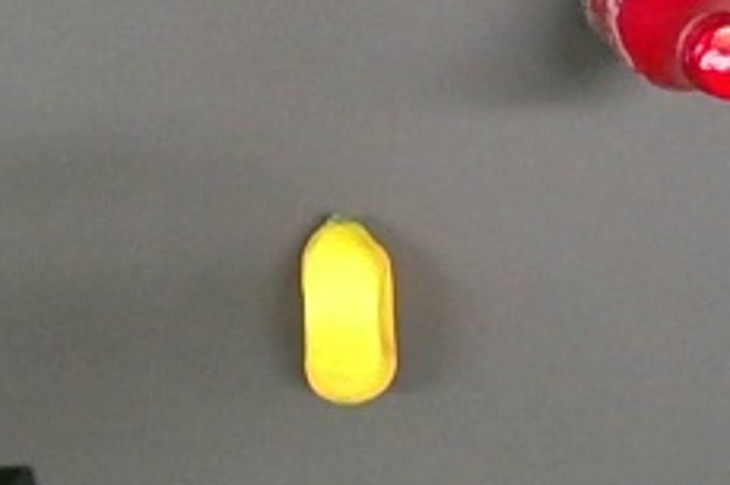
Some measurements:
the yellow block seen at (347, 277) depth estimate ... 57 centimetres
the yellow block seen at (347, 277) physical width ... 4 centimetres
